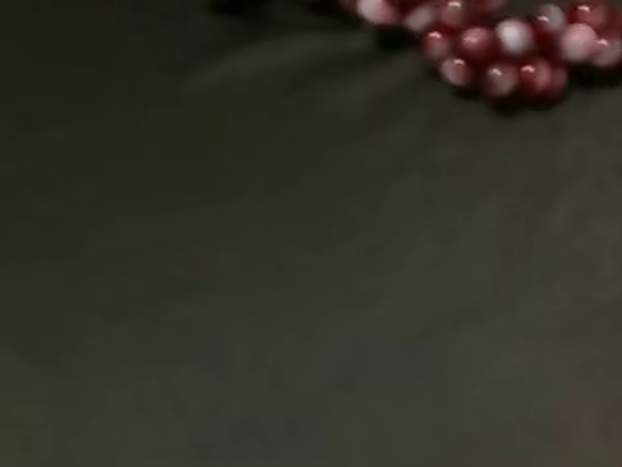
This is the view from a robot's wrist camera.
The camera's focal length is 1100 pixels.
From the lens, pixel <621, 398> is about 528 mm away.
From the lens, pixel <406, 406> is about 508 mm away.
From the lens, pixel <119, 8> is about 566 mm away.
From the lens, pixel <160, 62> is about 558 mm away.
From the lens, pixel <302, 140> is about 555 mm away.
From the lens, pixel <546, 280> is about 547 mm away.
